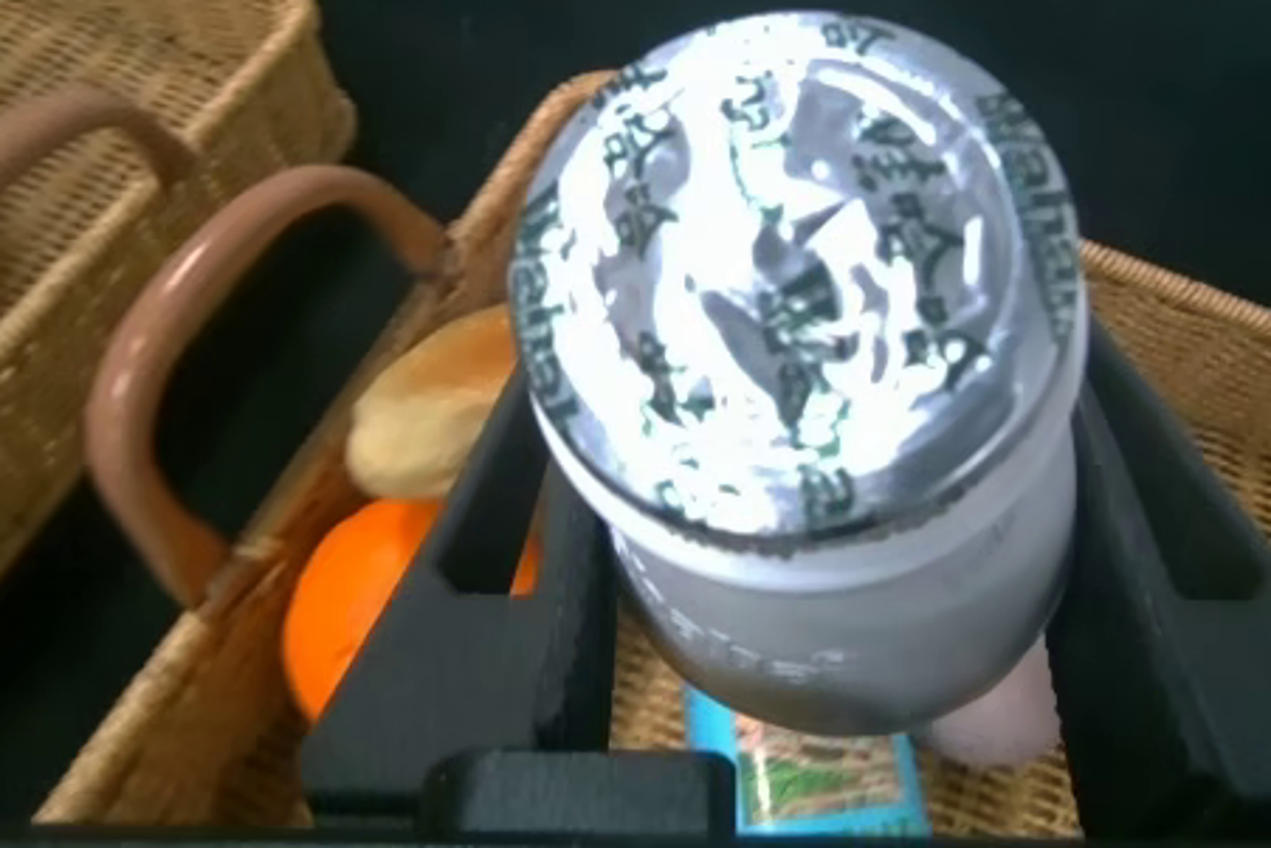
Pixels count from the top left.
**Question:** How much is the width of the foil cap at (x=793, y=271)?
**Answer:** 42mm.

